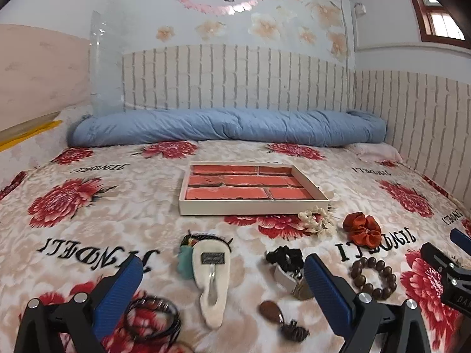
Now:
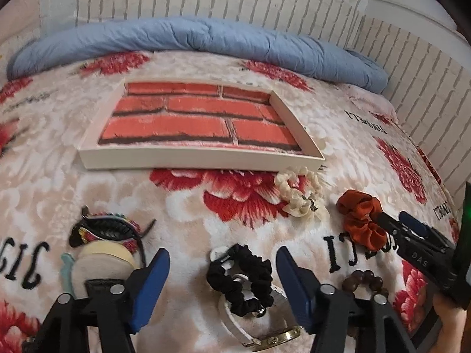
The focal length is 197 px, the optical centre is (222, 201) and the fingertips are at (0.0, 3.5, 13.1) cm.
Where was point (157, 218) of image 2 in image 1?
[233, 238]
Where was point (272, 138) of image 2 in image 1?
[296, 196]
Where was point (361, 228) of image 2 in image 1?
[359, 234]
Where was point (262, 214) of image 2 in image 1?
[293, 235]
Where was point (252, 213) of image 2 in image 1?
[287, 234]
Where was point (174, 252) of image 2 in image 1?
[245, 252]
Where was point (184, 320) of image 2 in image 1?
[255, 284]
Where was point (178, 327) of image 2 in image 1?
[251, 287]
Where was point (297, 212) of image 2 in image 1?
[314, 230]
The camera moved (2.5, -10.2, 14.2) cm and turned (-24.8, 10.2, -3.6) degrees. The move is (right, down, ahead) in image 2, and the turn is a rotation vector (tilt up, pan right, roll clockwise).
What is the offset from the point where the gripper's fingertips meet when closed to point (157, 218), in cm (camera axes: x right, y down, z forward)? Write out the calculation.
Same point in image 1: (233, 238)
Lens distortion: small
Without the rotation = (233, 238) rotated by (24.8, -10.2, 3.6) degrees = (198, 151)
Disparity in y = 151 - 218 = -67 px
Pixels from centre = 151 - 201 = -50 px
Depth = (focal length · move down - pixels from centre · move ahead) / disparity = (197 · (-10.2) - (-50) · 14.2) / (-67) = (-2009.4 - (-710)) / (-67) = -1299.4 / (-67) = 19.4 cm
Right of the camera ≈ -6.7 cm
Down from the camera ≈ 1.7 cm
From the fingertips = (right, down, depth) - fingertips = (-6.7, 1.7, 19.4) - (0.0, 3.5, 13.1) = (-6.7, -1.8, 6.3) cm
Would the fingertips close on that exact spot? no
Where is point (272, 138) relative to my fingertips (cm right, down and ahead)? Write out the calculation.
Same point in image 1: (296, 196)
Lens distortion: too large to triangulate
Depth by eye ≈ 31.0 cm
Right of the camera ≈ 8.5 cm
Down from the camera ≈ -10.6 cm
From the fingertips = (right, down, depth) - fingertips = (8.5, -10.6, 31.0) - (0.0, 3.5, 13.1) = (8.5, -14.1, 17.9) cm
Would the fingertips close on that exact spot? no
